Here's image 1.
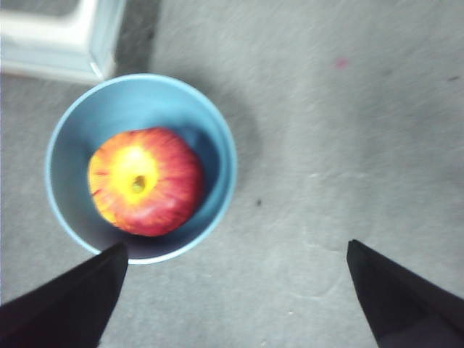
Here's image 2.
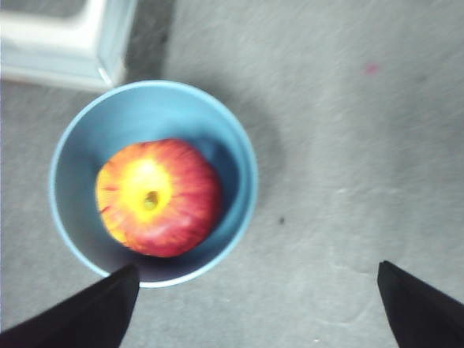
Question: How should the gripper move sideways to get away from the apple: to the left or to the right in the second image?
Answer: right

